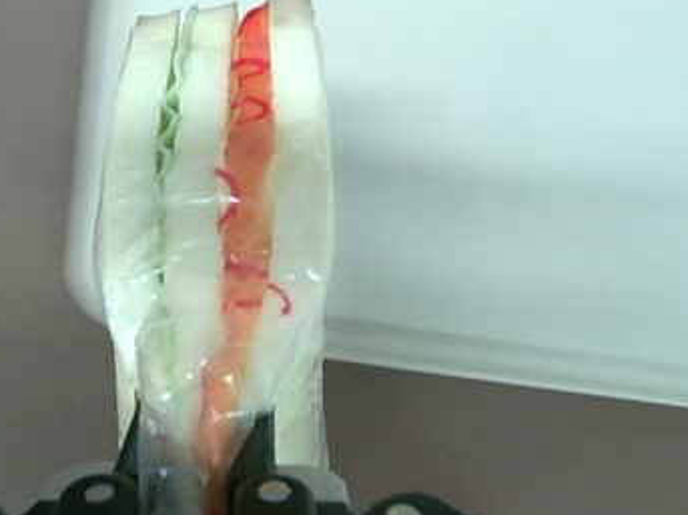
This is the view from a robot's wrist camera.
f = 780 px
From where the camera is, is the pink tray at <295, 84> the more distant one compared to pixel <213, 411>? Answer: I don't see the pink tray anywhere in the frame.
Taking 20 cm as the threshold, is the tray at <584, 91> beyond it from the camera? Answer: yes
